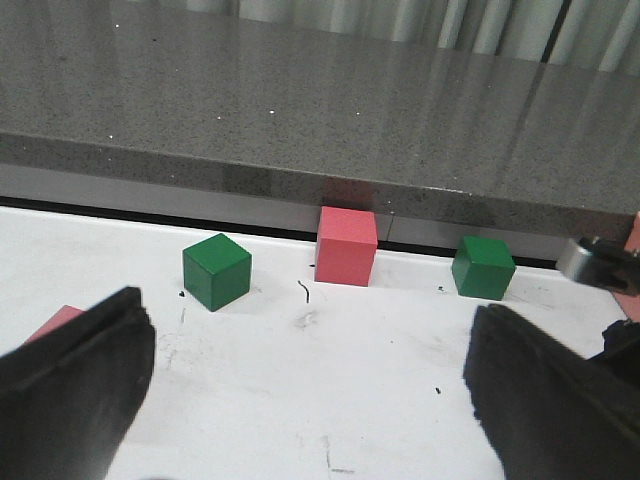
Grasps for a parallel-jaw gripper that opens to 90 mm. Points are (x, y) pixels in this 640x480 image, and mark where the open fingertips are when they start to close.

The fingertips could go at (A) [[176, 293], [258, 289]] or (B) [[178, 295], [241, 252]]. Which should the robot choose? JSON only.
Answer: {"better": "B", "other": "slips"}

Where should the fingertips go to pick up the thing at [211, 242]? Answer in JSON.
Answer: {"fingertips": [[174, 282], [256, 270]]}

